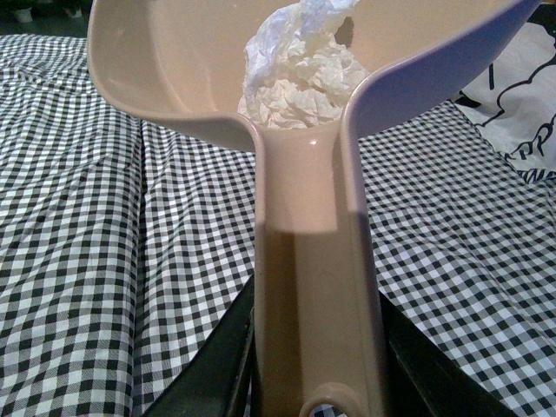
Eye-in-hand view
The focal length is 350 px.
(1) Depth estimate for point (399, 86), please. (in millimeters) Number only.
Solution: 99
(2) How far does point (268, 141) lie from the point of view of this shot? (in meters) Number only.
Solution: 0.104
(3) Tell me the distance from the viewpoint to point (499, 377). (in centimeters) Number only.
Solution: 38.1
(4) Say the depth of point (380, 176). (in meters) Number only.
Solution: 0.672
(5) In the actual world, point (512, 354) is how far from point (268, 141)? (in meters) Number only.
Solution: 0.442
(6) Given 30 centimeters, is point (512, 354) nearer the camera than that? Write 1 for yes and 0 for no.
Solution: 0
